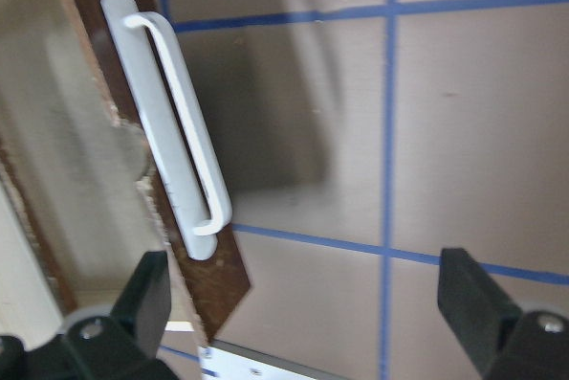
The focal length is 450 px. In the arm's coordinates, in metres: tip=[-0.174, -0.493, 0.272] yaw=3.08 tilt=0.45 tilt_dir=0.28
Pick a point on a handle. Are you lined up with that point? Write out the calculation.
Handle: at (127, 25)
Spot straight below the gripper: (418, 94)
Error right in the image ≈ -0.171 m
Error up in the image ≈ 0.068 m
Image right, in the arm's axes = (cos(yaw), sin(yaw)) = (cos(3.08), sin(3.08)) = (-0.998, 0.062)
Image up, in the arm's axes = (-sin(yaw), cos(yaw)) = (-0.062, -0.998)
Move = error right × image right + error up × image up = -0.171 × (-0.998, 0.062) + 0.068 × (-0.062, -0.998) = (0.166, -0.078) m
New position = tip + move = (-0.174, -0.493) + (0.166, -0.078) = (-0.008, -0.571) m
Distance to move = √(0.166² + (-0.078)²) = 0.183 m
Lined up (within 0.02 m)? 0.183 ≥ 0.02, so no
